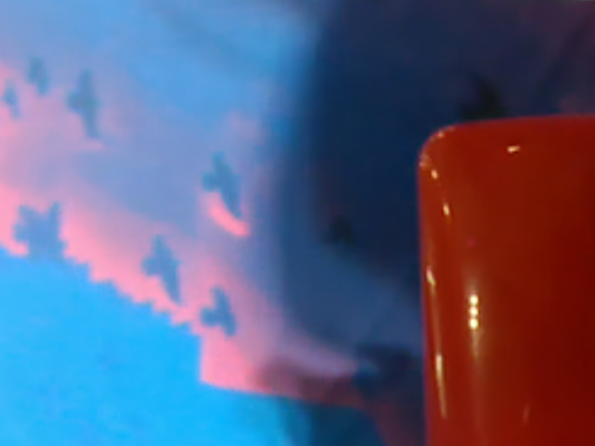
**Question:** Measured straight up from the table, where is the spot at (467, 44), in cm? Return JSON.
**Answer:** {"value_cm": 0.0}

